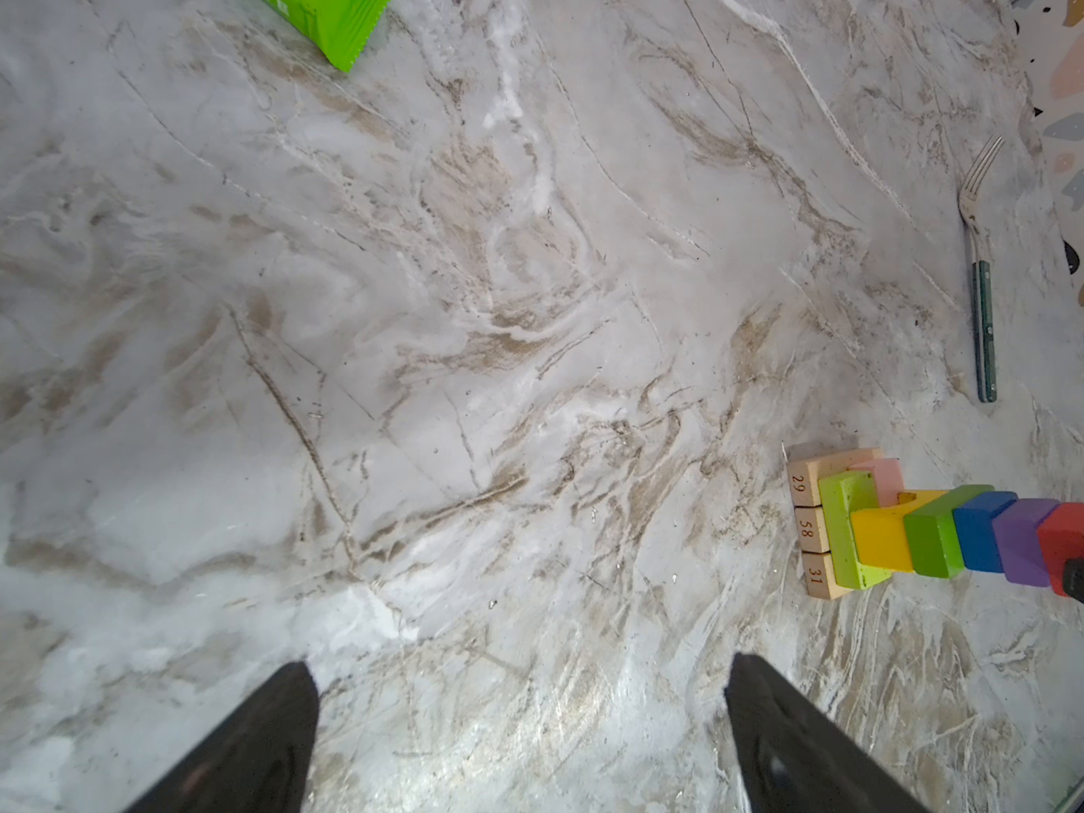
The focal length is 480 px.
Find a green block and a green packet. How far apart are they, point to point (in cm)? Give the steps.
Green block: pixel (932, 538), depth ~ 24.1 cm
Green packet: pixel (331, 1), depth ~ 20.2 cm
Difference across the image ~ 35.8 cm
Depth difference = 24.1 - 20.2 = 3.9 cm
Distance = sqrt(difference across the image**2 + depth difference**2) = sqrt(35.8**2 + 3.9**2) = 36.0 cm
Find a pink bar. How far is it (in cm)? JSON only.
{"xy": [885, 469], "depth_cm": 29.6}
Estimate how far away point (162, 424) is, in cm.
17.5
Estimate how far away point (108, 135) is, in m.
0.18
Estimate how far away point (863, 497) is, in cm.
28.3
